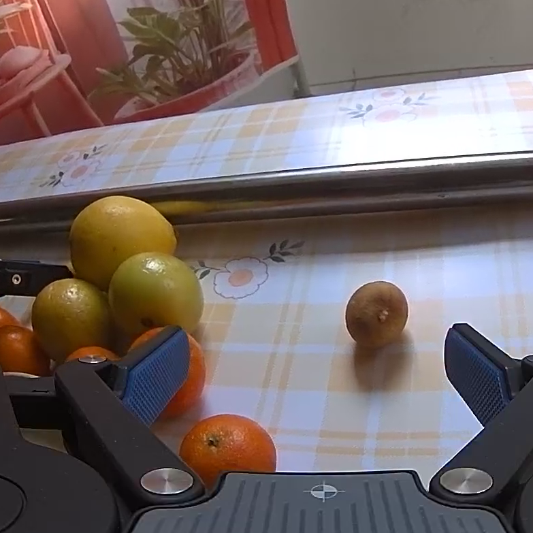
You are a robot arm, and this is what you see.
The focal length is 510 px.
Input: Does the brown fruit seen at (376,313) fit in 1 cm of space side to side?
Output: No
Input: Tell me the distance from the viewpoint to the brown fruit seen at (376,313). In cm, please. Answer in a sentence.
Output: The distance from the camera to the brown fruit seen at (376,313) is 20.8 cm.
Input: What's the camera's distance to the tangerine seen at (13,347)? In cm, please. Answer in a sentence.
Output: The estimated depth of the tangerine seen at (13,347) from the camera is 22.7 cm.
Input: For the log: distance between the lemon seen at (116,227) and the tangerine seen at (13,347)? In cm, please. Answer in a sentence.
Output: Between the lemon seen at (116,227) and the tangerine seen at (13,347), the distance is 8.8 cm.
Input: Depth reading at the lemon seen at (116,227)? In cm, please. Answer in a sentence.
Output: The z-distance from the camera to the lemon seen at (116,227) is 25.6 cm.
